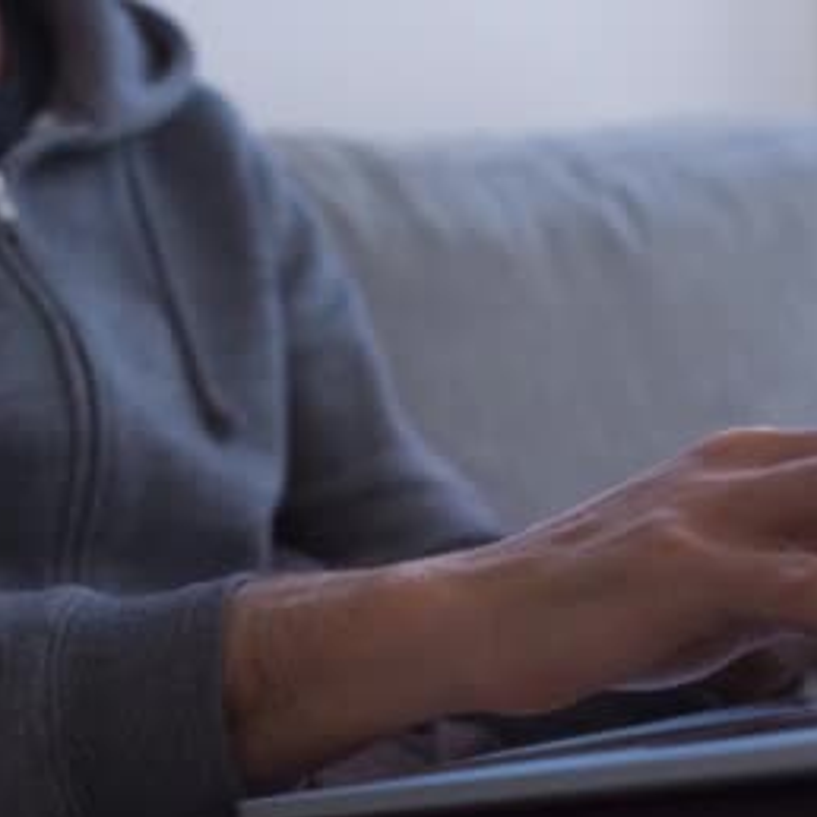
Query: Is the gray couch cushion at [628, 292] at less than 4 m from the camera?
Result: yes
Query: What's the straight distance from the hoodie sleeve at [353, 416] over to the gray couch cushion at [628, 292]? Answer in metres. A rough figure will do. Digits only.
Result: 0.3
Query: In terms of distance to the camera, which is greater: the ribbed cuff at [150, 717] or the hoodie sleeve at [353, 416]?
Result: hoodie sleeve
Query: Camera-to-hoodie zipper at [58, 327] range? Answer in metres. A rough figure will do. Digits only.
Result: 1.4
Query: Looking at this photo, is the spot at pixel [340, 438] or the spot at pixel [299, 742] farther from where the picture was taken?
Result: spot at pixel [340, 438]
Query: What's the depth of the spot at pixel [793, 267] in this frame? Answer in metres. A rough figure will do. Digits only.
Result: 2.0
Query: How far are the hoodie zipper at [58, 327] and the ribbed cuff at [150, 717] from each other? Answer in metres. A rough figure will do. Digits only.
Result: 0.4
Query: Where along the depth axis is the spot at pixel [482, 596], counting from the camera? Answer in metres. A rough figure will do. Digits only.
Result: 1.1
